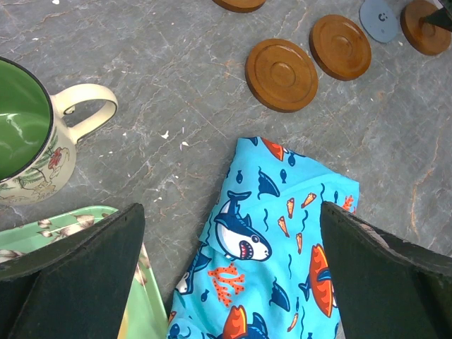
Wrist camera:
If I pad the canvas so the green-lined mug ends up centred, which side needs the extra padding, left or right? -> Left
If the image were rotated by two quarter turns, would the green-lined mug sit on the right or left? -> Right
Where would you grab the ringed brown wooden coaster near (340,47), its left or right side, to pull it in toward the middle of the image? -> Left
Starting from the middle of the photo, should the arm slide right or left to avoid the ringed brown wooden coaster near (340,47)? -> Left
